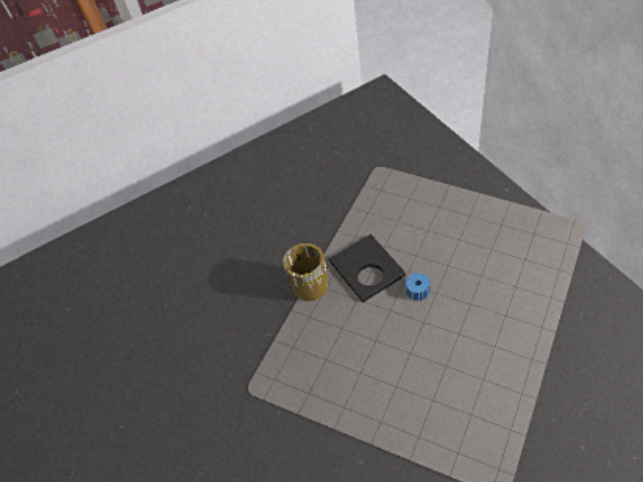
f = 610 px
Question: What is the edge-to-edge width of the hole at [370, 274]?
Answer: About 1.4 in.

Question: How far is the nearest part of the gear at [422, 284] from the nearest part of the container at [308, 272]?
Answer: About 4.2 in.

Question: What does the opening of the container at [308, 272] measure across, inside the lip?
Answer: About 1.8 in.

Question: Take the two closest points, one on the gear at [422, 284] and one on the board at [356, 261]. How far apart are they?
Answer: About 0.5 in.

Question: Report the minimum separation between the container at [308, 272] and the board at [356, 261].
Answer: About 0.7 in.

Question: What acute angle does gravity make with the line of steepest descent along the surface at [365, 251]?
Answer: About 90 deg.

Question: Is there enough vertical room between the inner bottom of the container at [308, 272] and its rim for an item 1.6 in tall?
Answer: Yes.

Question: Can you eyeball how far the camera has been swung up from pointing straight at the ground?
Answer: About 38 deg.

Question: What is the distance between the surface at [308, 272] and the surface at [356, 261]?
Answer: About 2.7 in.

